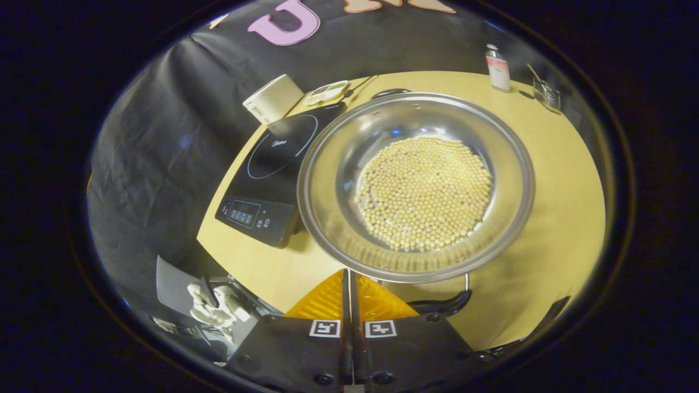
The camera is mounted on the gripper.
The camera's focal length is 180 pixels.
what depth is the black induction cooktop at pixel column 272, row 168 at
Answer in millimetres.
around 287 mm
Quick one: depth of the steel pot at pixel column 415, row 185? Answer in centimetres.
around 23.1 cm
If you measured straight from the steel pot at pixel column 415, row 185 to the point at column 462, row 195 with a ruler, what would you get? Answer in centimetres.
around 6.8 cm
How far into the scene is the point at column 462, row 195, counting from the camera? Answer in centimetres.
around 19.6 cm
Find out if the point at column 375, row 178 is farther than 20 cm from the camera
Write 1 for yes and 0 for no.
1
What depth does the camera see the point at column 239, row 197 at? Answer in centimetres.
around 29.0 cm
